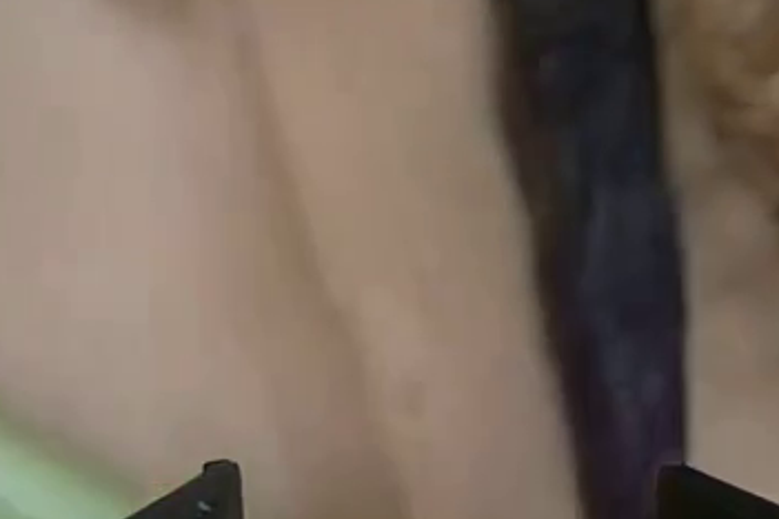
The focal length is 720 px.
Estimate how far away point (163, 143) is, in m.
0.178
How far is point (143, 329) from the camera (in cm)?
16.7
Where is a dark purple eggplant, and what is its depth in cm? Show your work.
Location: (571, 7)
Edges: (545, 307), (682, 290)
Size in the image = sqrt((682 - 545)^2 + (307 - 290)^2) = 138 px
Physical size ≈ 3.3 cm
Distance = focal length * physical size / size in the image = 720 * 3.3 / 138 = 17.2 cm
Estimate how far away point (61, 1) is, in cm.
18.4
